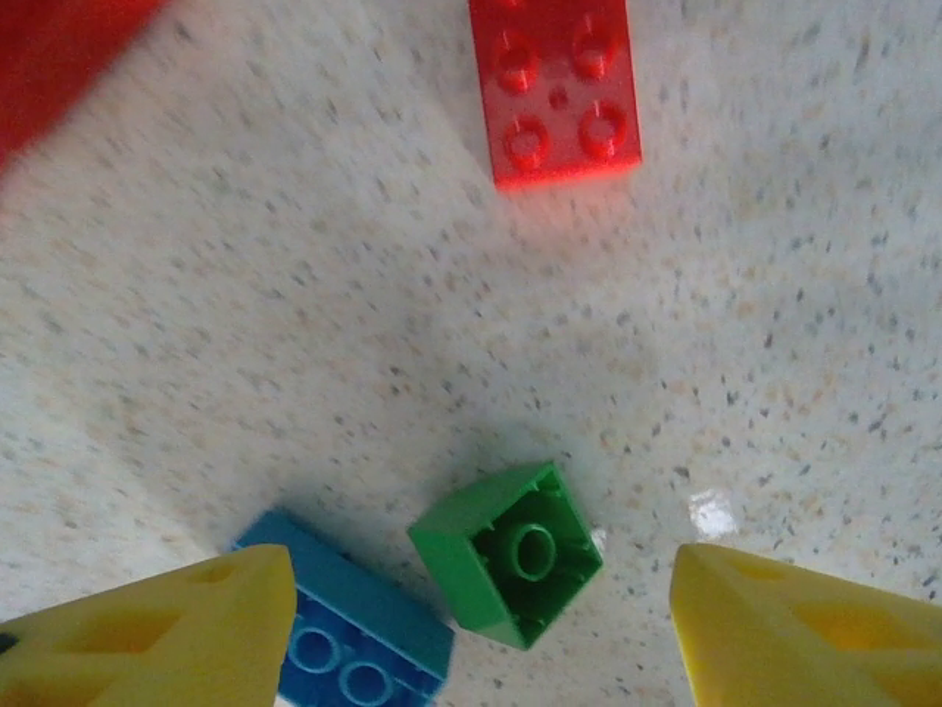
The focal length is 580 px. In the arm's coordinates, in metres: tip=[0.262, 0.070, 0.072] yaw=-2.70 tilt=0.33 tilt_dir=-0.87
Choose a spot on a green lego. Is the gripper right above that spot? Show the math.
Green lego: at (508, 553)
Going straight down, the gripper lands at: (500, 454)
Gap right in the picture ≈ 0.003 m
Gap up in the picture ≈ -0.017 m
Picture right, in the arm's axes = (cos(yaw), sin(yaw)) = (cos(-2.70), sin(-2.70)) = (-0.904, -0.427)
Picture up, in the arm's axes = (-sin(yaw), cos(yaw)) = (0.427, -0.904)
Move = gap right × picture right + gap up × picture up = 0.003 × (-0.904, -0.427) + (-0.017) × (0.427, -0.904) = (-0.010, 0.014) m
Goal = tip + move = (0.262, 0.070) + (-0.010, 0.014) = (0.252, 0.084) m
Distance to move = √((-0.010)² + 0.014²) = 0.017 m
Lined up (within 0.02 m)? 0.017 < 0.02, so yes
